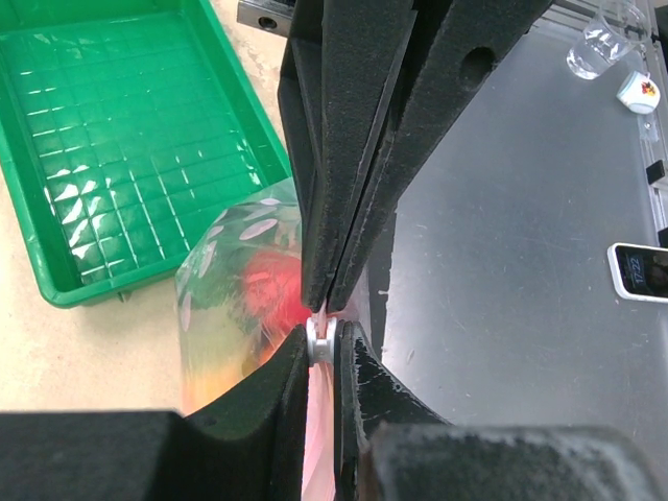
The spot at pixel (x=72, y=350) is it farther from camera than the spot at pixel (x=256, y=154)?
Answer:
no
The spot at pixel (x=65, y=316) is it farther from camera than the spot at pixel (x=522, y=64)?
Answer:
no
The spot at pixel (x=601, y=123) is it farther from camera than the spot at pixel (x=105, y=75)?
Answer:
yes
